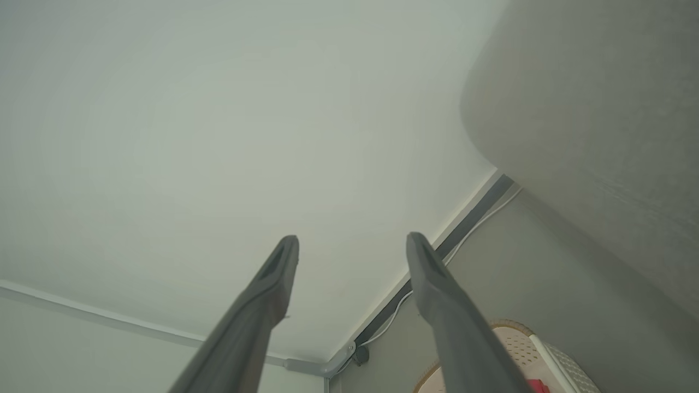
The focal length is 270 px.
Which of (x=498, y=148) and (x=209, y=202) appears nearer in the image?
(x=498, y=148)

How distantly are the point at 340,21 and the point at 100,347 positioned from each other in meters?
1.017

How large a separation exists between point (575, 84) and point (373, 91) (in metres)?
0.366

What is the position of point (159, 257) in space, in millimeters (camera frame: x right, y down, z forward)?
(-482, 159, 679)

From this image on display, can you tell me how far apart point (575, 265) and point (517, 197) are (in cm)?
20.4

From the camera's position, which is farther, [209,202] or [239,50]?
[209,202]

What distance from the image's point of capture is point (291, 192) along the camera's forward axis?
625 mm

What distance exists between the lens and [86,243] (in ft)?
2.088

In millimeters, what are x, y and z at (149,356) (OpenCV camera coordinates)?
(-570, 463, 752)

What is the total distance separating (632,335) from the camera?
358 mm

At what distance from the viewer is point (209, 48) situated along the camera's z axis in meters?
0.462

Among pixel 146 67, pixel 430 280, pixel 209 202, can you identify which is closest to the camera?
pixel 430 280

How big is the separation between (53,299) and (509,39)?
119.2cm

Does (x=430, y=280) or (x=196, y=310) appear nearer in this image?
(x=430, y=280)

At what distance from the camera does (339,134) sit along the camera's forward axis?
565 millimetres

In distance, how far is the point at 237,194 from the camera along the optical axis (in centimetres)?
61.3

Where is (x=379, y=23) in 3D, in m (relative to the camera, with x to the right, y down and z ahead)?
(0.057, -0.305, 0.470)

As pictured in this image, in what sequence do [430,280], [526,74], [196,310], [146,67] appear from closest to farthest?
[430,280]
[526,74]
[146,67]
[196,310]

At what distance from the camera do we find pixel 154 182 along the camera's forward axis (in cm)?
57.9

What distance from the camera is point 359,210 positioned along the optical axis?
0.670 metres

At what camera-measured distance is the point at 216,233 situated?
0.662m

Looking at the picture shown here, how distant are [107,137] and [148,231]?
0.234m

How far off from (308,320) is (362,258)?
301mm
